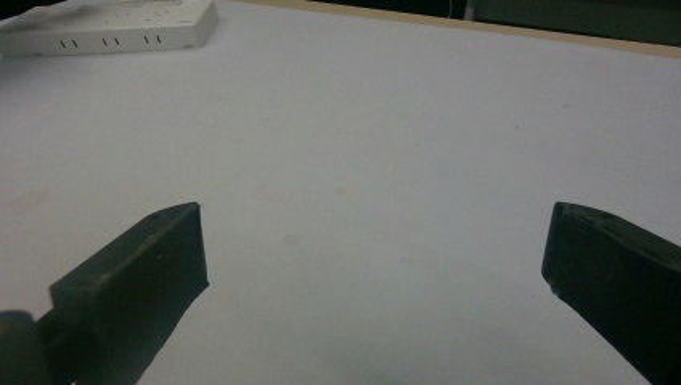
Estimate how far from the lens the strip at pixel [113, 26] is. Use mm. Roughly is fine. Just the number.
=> 356
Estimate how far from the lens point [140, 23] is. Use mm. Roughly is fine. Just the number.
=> 362
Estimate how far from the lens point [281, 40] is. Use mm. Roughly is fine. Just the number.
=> 386
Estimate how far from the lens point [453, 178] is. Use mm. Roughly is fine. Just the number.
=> 207
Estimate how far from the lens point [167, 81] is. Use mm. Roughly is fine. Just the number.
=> 325
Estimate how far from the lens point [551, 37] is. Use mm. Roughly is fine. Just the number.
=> 359
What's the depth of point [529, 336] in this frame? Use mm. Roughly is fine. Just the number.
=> 138
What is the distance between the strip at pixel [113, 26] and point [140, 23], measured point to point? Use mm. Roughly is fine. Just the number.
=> 26
